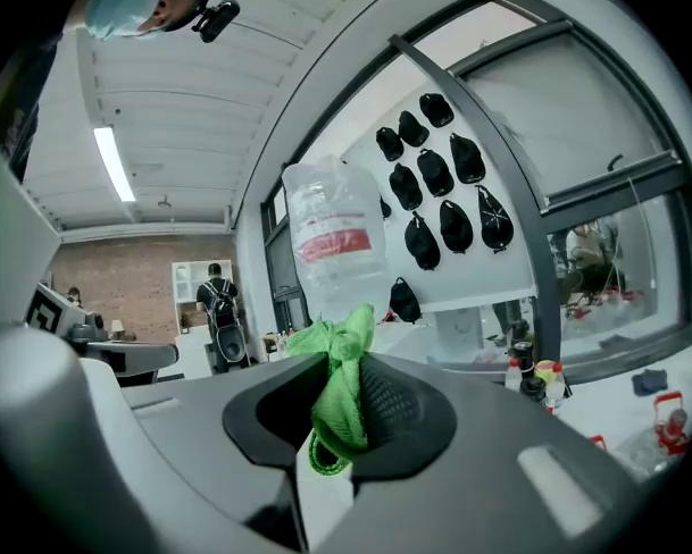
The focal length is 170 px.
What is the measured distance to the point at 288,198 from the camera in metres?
0.473

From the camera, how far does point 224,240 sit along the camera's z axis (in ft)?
9.678

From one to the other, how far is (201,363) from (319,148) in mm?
3143

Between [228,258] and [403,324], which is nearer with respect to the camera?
[403,324]

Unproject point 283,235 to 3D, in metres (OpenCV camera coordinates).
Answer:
(-0.755, -0.499, 1.953)

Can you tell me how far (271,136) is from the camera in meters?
1.362

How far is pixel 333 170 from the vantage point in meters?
0.350

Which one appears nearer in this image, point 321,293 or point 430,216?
point 321,293

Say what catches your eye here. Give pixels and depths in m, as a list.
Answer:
- cloth [341,374]: 0.094 m
- bottle [331,235]: 0.395 m

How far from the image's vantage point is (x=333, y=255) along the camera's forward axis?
392 millimetres

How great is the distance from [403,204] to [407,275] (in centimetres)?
39.2

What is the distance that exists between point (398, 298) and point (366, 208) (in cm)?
60.5

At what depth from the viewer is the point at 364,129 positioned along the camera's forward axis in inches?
39.66

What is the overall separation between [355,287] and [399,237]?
2.202 feet

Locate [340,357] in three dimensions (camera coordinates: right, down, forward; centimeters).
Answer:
(-0.3, 4.8, 9.7)

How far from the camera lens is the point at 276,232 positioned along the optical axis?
6.709 ft

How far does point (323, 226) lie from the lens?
399mm

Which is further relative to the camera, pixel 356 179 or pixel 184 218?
pixel 184 218
